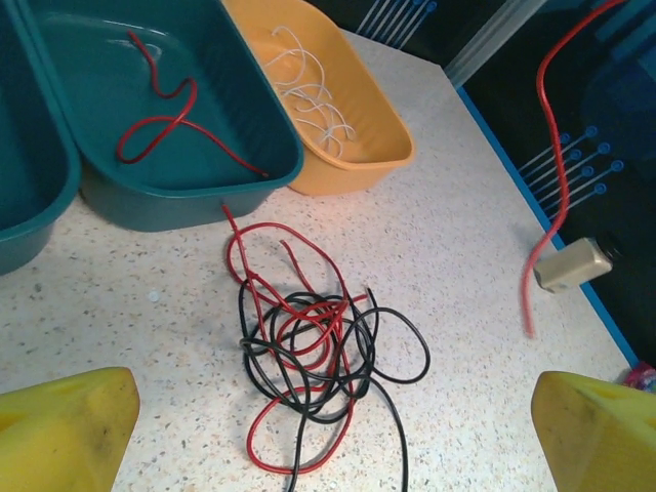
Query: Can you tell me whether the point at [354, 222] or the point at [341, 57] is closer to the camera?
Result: The point at [354, 222]
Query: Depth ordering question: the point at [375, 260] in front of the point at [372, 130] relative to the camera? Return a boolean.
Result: True
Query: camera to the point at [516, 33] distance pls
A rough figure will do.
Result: Approx. 0.76 m
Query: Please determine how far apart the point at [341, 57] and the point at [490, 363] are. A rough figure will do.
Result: Approx. 0.39 m
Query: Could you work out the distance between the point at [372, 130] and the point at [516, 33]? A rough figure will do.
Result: Approx. 0.51 m
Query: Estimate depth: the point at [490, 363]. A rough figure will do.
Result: Approx. 0.42 m
